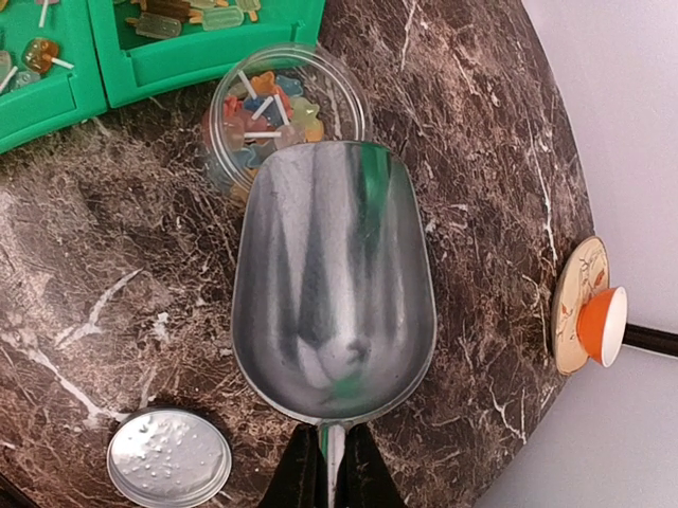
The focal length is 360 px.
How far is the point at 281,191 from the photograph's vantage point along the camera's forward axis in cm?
10.2

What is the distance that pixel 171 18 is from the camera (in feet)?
0.578

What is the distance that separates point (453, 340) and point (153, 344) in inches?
10.07

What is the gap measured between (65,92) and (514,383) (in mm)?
494

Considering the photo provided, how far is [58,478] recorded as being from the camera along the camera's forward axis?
16.5cm

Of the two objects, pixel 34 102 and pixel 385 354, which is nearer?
pixel 385 354

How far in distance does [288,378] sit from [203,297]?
13.9 cm

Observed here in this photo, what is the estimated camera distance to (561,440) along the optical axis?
18.09 inches

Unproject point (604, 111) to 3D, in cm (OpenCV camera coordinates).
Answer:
(38.2, -19.9, 37.7)

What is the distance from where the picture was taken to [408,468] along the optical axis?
0.314 m

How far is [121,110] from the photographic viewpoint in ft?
0.578

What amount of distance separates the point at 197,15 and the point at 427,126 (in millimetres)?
197

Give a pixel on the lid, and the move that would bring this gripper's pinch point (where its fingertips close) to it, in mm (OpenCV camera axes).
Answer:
(170, 456), offset (-107, 84, 109)

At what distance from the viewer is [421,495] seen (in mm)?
330

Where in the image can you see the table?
(127, 275)

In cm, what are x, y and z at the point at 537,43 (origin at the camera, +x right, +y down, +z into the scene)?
(27.5, -27.8, 36.9)

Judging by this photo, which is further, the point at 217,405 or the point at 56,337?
the point at 217,405

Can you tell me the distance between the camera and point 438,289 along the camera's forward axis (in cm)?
30.3

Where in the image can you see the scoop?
(334,286)

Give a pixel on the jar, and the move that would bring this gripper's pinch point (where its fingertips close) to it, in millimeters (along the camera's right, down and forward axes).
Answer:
(277, 111), offset (-29, -130, 93)

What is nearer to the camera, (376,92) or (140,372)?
(140,372)
